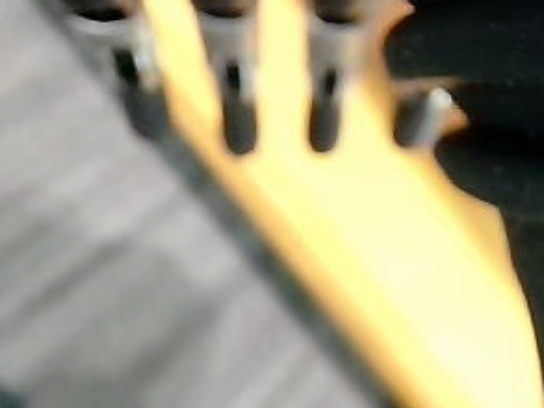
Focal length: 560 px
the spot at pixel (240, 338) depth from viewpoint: 58.8 centimeters
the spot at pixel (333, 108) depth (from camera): 15.6 centimeters
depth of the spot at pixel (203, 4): 11.7 centimeters
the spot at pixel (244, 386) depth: 57.3 centimeters
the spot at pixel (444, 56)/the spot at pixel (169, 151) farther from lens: the spot at pixel (169, 151)
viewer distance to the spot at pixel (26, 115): 56.0 centimeters
